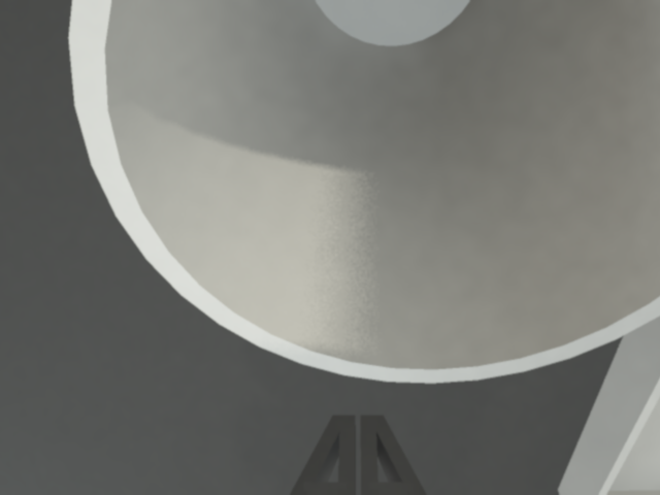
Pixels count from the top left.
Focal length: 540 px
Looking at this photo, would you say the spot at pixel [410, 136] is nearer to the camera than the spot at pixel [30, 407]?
yep
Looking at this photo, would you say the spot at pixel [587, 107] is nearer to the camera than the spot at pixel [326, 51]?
yep
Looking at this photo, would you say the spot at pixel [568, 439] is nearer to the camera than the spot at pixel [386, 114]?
nope
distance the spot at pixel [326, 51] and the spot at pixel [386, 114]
roughly 1 in
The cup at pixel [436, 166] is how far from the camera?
roughly 4 in
